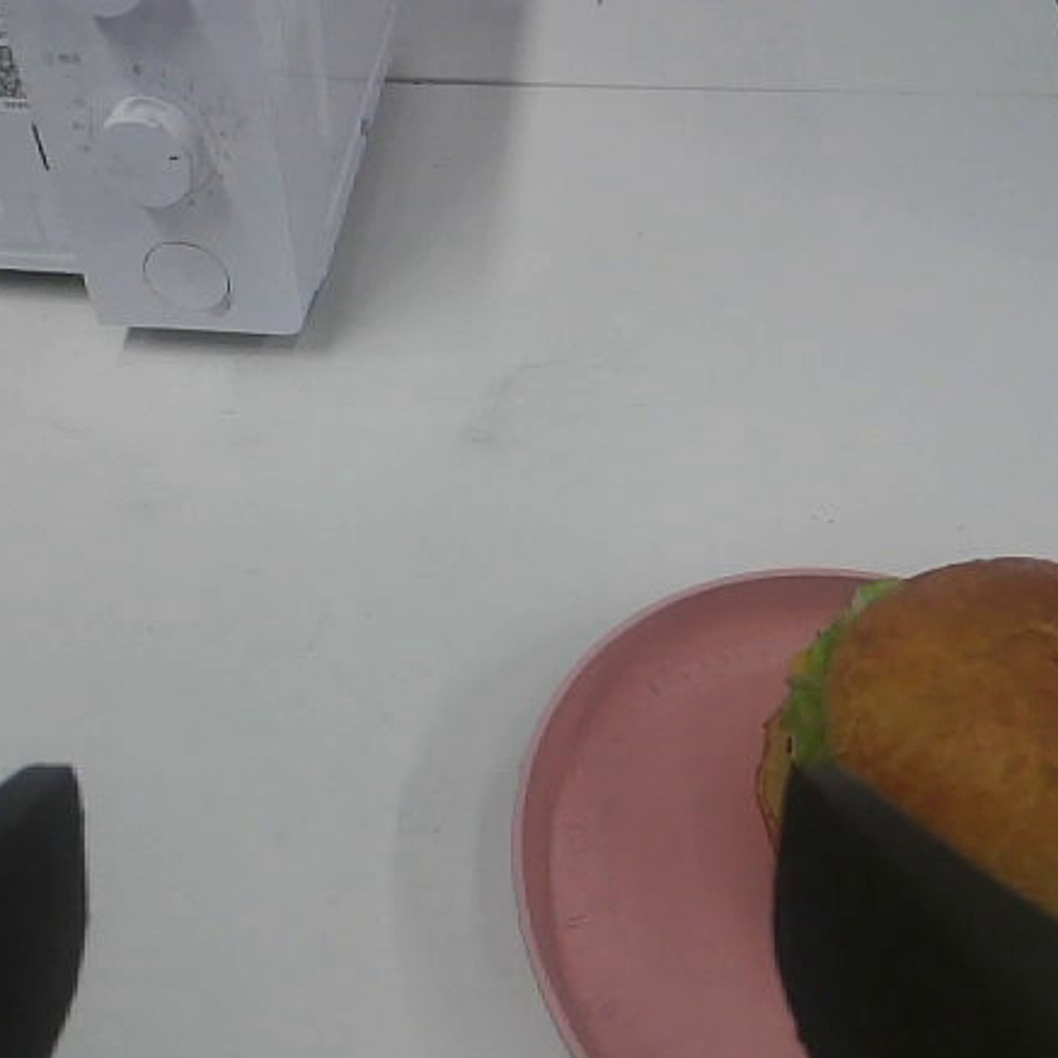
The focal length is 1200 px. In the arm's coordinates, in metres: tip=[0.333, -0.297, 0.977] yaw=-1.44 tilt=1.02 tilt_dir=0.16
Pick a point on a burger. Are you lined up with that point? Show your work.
Burger: pixel (1015, 739)
Where the gripper would land if it went straight down: below the picture
Offset right in the picture ≈ 0.134 m
Offset up in the picture ≈ 0.086 m
Picture right, in the arm's axes = (cos(yaw), sin(yaw)) = (cos(-1.44), sin(-1.44)) = (0.130, -0.991)
Picture up, in the arm's axes = (-sin(yaw), cos(yaw)) = (0.991, 0.130)
Move = offset right · picture right + offset up · picture up = 0.134 · (0.130, -0.991) + 0.086 · (0.991, 0.130) = (0.103, -0.122) m
Target = tip + move = (0.333, -0.297) + (0.103, -0.122) = (0.436, -0.419) m
Length of the move = √(0.103² + (-0.122)²) = 0.160 m
Lined up (within 0.02 m)? 0.160 ≥ 0.02, so no
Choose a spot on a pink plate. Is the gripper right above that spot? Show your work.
Pink plate: pixel (652, 848)
Where the gripper would land if it went straight down: below the picture
Offset right in the picture ≈ 0.064 m
Offset up in the picture ≈ 0.104 m
Picture right, in the arm's axes = (cos(yaw), sin(yaw)) = (cos(-1.44), sin(-1.44)) = (0.130, -0.991)
Picture up, in the arm's axes = (-sin(yaw), cos(yaw)) = (0.991, 0.130)
Move = offset right · picture right + offset up · picture up = 0.064 · (0.130, -0.991) + 0.104 · (0.991, 0.130) = (0.111, -0.050) m
Target = tip + move = (0.333, -0.297) + (0.111, -0.050) = (0.444, -0.347) m
Length of the move = √(0.111² + (-0.050)²) = 0.122 m
Lined up (within 0.02 m)? 0.122 ≥ 0.02, so no
